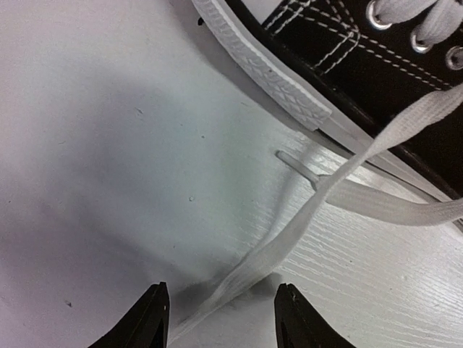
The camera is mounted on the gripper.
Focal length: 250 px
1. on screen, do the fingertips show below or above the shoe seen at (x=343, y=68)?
In the photo, the fingertips are below the shoe seen at (x=343, y=68).
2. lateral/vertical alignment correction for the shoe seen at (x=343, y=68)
The move is 33 mm to the right and 87 mm up.
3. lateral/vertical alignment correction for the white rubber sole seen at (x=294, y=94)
The move is 21 mm to the right and 77 mm up.
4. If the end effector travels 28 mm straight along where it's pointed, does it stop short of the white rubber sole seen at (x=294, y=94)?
No
